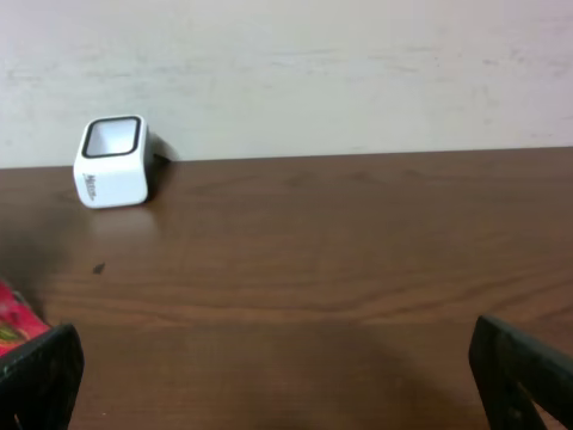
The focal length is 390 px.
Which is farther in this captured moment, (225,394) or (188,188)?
(188,188)

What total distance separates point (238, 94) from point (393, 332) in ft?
1.32

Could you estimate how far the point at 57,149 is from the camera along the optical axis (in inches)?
23.98

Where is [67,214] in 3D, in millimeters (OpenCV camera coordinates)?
(-283, -1, 486)

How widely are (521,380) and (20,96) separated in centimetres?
69.7

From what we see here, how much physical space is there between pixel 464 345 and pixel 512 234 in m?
0.17

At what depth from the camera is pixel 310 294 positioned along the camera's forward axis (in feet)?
1.13

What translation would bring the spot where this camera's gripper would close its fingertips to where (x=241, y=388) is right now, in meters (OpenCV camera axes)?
(-0.027, 0.087, 0.173)

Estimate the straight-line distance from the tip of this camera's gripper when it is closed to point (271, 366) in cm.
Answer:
20.3

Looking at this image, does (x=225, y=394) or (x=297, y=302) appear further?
(x=297, y=302)

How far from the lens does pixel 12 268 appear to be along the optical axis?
394 mm

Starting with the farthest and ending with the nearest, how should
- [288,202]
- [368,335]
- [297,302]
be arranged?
[288,202] > [297,302] > [368,335]

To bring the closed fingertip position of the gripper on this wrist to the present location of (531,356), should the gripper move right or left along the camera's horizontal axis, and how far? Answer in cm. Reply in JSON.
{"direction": "right", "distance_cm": 5.1}

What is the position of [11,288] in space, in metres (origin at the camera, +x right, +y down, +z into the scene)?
(-0.265, 0.071, 0.358)

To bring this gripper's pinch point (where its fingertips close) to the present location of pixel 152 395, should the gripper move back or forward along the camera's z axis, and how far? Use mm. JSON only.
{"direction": "forward", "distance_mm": 170}

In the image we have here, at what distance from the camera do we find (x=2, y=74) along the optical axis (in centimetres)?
54.9

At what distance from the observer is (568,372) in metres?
0.07

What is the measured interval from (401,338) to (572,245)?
223mm

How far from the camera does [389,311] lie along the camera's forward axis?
32.6cm

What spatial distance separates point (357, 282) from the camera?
1.172ft

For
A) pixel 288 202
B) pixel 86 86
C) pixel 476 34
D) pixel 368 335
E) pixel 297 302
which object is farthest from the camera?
pixel 86 86

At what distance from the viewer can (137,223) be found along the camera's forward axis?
1.507 ft

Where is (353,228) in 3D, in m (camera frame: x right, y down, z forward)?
(0.074, 0.015, 0.431)

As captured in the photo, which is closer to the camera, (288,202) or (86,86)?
(288,202)

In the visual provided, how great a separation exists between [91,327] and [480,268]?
0.35 metres

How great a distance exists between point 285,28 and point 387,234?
12.10 inches

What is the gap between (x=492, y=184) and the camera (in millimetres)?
505
